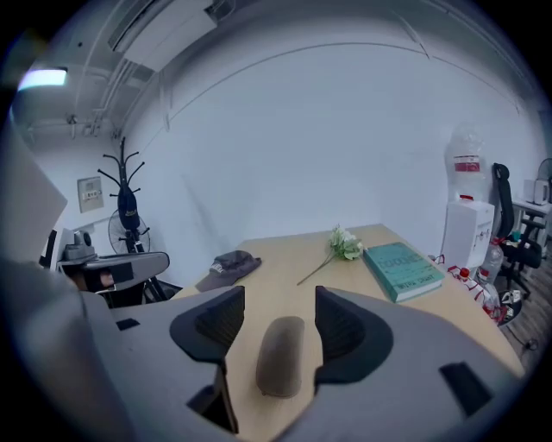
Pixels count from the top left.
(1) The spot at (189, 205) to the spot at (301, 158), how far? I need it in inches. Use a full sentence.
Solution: The real-world distance between the spot at (189, 205) and the spot at (301, 158) is approximately 48.2 inches.
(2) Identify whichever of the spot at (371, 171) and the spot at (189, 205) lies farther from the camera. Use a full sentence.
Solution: Seen from the camera, of the spot at (371, 171) and the spot at (189, 205) the further one is the spot at (189, 205).
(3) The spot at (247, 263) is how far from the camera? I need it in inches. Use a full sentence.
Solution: Seen from the camera, the spot at (247, 263) lies at a depth of 22.8 inches.
